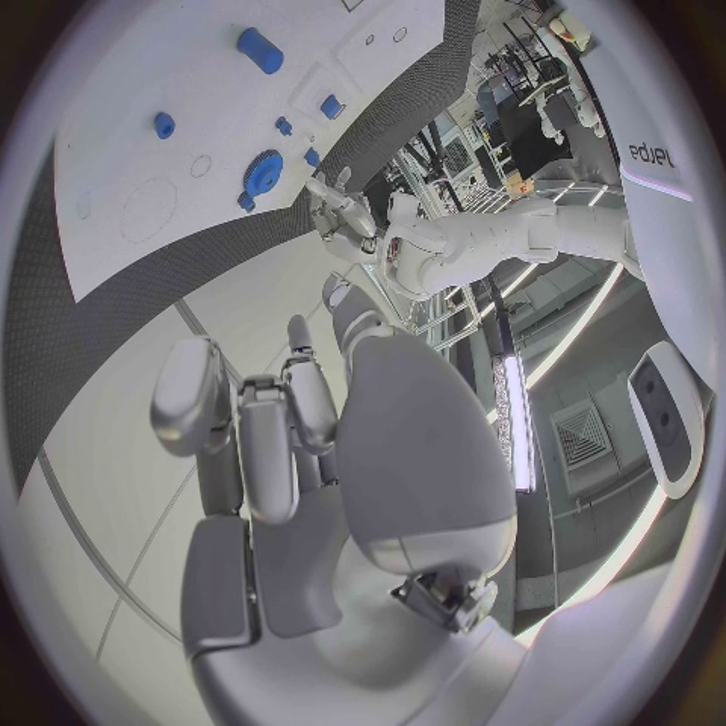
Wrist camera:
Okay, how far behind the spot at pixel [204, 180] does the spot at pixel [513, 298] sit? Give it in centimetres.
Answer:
310.7
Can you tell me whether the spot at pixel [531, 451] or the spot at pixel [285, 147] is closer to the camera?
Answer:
spot at pixel [285, 147]
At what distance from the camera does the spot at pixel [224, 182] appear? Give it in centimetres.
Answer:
18.1
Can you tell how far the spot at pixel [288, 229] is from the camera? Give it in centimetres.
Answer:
48.5
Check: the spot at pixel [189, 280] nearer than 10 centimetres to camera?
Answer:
no
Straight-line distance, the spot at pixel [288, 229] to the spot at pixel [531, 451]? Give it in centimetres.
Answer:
85.1
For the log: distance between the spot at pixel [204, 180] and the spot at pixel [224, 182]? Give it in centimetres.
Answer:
3.3
